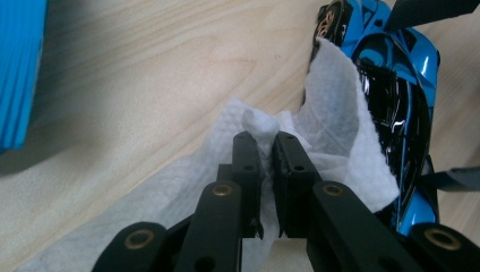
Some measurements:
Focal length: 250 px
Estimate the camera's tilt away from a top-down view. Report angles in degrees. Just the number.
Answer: 20
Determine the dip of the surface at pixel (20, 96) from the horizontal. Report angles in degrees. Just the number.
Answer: 16
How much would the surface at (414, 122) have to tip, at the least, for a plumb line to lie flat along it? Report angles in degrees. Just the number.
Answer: 83
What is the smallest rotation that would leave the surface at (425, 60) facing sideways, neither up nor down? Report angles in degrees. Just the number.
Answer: 74
